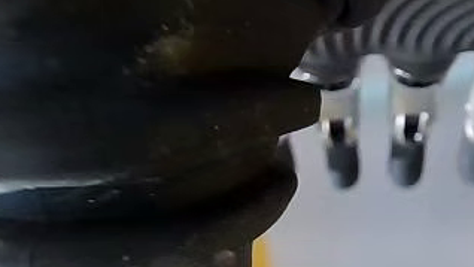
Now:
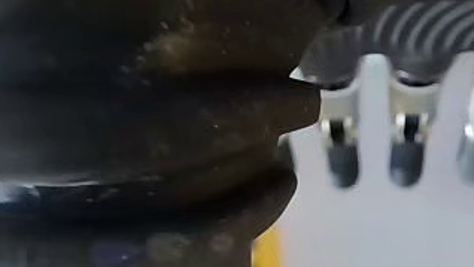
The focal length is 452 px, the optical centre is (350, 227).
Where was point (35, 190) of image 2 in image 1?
on the gripper
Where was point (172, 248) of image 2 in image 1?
on the gripper
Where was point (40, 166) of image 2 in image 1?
on the gripper
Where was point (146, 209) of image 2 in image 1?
on the gripper
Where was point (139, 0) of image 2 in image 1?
on the gripper
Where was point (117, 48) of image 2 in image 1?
on the gripper
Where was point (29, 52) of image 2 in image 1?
on the gripper
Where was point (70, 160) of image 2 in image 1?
on the gripper
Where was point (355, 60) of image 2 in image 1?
on the gripper
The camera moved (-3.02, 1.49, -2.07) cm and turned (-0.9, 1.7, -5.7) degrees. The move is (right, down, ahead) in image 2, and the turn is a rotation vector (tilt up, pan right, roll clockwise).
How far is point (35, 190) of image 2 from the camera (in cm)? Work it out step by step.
Same point in image 1: it moves with the camera, so can't triangulate
Estimated depth ≈ 5.6 cm
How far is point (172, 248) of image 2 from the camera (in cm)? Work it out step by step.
Same point in image 1: it moves with the camera, so can't triangulate
Estimated depth ≈ 5.9 cm
